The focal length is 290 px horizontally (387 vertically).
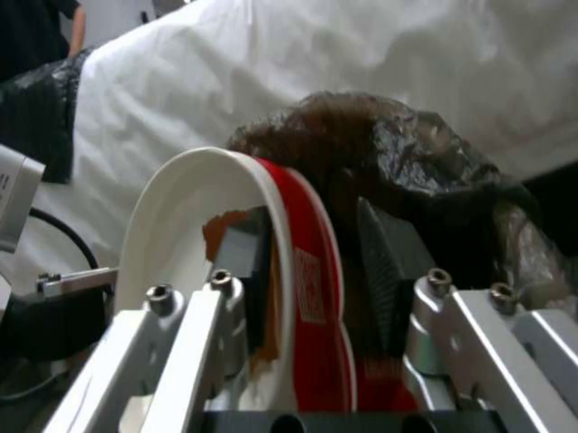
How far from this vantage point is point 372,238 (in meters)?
0.109

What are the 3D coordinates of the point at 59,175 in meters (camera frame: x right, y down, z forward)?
(-0.343, -0.046, 0.434)

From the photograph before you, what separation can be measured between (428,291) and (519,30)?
0.329m

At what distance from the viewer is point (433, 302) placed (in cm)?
7.9

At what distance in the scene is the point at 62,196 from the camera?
1.452 feet

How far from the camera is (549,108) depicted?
31.1 cm

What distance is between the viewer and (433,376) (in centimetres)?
8.3

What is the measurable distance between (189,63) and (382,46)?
238 mm

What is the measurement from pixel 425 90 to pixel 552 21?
0.124 meters

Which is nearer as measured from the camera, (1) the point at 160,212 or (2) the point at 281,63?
(1) the point at 160,212

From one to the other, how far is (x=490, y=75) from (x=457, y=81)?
0.033 metres

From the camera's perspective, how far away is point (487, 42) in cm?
30.0

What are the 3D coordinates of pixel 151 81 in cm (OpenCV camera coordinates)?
(-18.8, -13.8, 39.5)

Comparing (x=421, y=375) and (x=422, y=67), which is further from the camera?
(x=422, y=67)

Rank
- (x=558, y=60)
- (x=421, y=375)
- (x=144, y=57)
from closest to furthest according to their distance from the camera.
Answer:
(x=421, y=375), (x=558, y=60), (x=144, y=57)

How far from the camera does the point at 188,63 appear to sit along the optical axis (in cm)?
37.9

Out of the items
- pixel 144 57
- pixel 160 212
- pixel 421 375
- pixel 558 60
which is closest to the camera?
pixel 421 375

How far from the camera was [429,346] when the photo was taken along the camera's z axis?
8.1 centimetres

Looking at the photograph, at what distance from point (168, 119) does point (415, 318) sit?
15.35 inches

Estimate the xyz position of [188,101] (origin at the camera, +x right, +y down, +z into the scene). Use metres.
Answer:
(-0.134, -0.114, 0.385)

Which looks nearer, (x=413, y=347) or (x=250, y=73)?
(x=413, y=347)

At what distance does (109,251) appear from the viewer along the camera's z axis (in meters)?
0.450

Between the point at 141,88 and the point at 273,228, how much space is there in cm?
37.2
